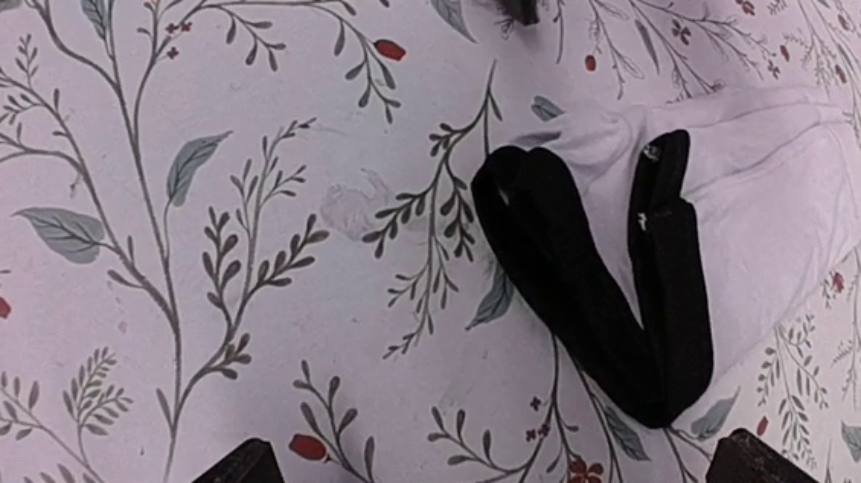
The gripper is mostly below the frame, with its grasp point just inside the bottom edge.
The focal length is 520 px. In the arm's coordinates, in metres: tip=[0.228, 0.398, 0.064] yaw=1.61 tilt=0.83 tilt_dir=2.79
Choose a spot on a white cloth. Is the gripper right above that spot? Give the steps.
White cloth: at (784, 189)
Where the gripper would land: (423, 436)
Offset right in the picture ≈ 0.157 m
Offset up in the picture ≈ 0.089 m
Picture right, in the arm's axes = (cos(yaw), sin(yaw)) = (cos(1.61), sin(1.61)) = (-0.039, 0.999)
Picture up, in the arm's axes = (-sin(yaw), cos(yaw)) = (-0.999, -0.039)
Move = offset right × picture right + offset up × picture up = 0.157 × (-0.039, 0.999) + 0.089 × (-0.999, -0.039) = (-0.095, 0.153) m
New position = tip + move = (0.228, 0.398) + (-0.095, 0.153) = (0.133, 0.551) m
Distance to move = √((-0.095)² + 0.153²) = 0.180 m
Lined up (within 0.02 m)? 0.180 ≥ 0.02, so no
